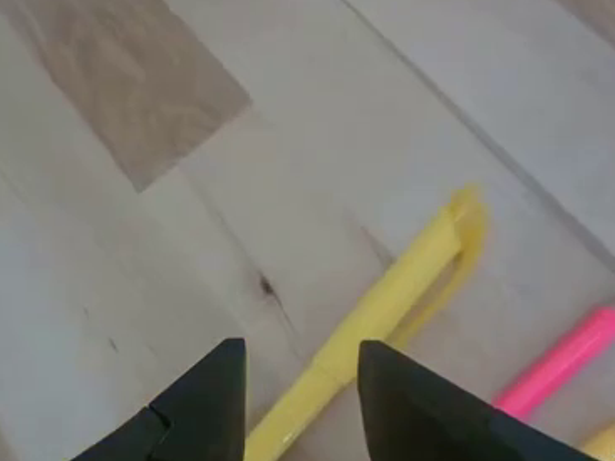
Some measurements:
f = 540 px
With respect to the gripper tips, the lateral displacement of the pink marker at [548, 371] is 66 mm right.
